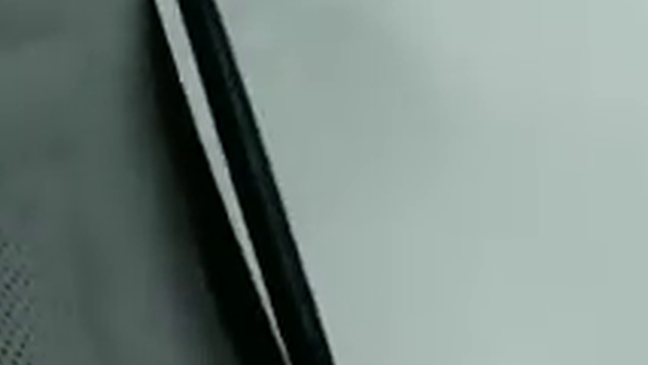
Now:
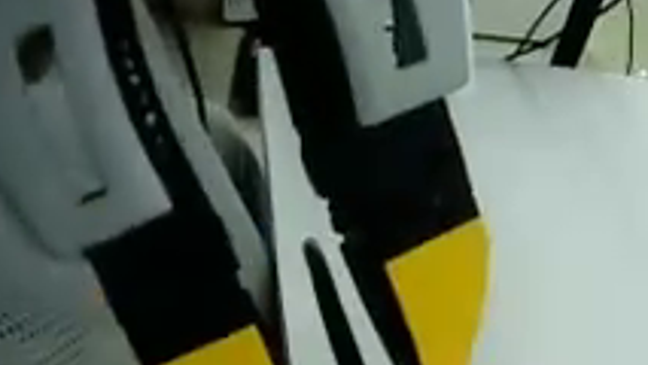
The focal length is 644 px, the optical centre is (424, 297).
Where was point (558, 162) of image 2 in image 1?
out of view
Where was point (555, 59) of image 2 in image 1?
out of view
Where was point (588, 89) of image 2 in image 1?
out of view
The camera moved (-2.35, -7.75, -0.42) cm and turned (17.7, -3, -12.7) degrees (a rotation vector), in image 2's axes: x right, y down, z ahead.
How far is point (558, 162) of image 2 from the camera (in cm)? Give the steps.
In image 1: out of view, so can't triangulate
Depth by eye ≈ 49.0 cm
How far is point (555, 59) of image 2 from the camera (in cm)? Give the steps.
In image 1: out of view, so can't triangulate
Depth by eye ≈ 75.7 cm
